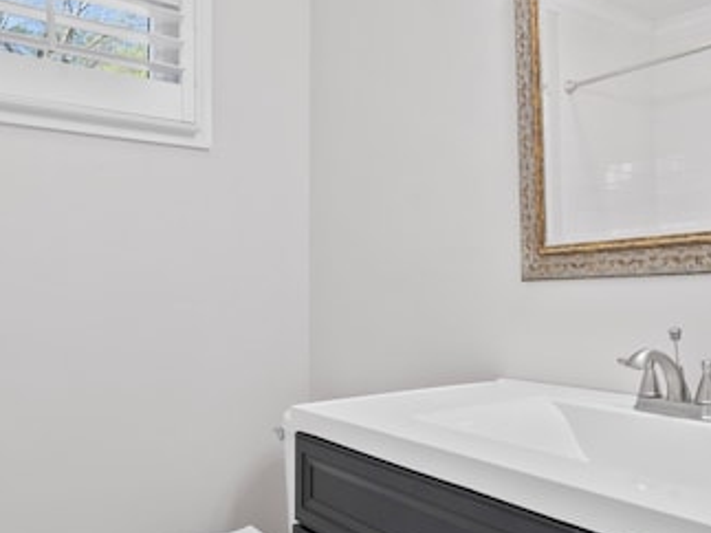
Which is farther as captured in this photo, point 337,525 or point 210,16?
point 210,16

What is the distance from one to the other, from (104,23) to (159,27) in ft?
0.53

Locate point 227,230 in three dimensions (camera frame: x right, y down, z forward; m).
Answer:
(-0.39, -0.11, 2.13)

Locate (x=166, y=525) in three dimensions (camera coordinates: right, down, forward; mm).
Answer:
(-549, 761, 1966)

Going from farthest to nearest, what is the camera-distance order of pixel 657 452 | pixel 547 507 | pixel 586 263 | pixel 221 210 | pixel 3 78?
pixel 221 210
pixel 3 78
pixel 586 263
pixel 657 452
pixel 547 507

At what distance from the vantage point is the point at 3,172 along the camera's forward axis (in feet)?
5.89

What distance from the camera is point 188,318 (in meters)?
2.04

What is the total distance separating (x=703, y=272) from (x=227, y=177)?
4.73ft

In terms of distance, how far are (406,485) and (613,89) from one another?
91 cm

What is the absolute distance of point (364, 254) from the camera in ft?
6.66

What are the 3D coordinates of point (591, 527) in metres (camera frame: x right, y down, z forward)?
(0.26, 0.28, 0.69)

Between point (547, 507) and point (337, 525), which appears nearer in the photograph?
point (547, 507)

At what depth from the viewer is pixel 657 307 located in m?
1.25

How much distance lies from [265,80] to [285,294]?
70 cm

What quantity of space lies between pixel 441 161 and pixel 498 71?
278 mm

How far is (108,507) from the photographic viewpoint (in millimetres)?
1890

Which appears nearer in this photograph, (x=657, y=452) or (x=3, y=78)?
(x=657, y=452)

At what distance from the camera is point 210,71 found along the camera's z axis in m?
2.10

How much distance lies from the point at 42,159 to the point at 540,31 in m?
1.31

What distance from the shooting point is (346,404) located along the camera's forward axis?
1212 millimetres

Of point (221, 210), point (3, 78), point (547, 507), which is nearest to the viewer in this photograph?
point (547, 507)

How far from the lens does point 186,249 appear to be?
2.05 m

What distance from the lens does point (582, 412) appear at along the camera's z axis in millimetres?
1190
